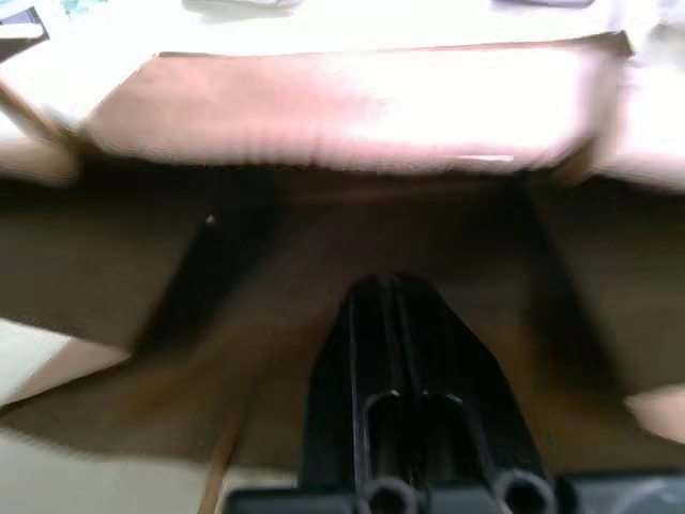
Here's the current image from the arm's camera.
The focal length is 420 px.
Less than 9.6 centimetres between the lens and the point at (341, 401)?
yes
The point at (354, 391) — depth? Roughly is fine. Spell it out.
six centimetres
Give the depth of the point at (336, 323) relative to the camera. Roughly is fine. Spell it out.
seven centimetres
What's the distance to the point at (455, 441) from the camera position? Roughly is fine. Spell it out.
six centimetres
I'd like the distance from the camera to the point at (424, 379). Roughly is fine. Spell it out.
six centimetres
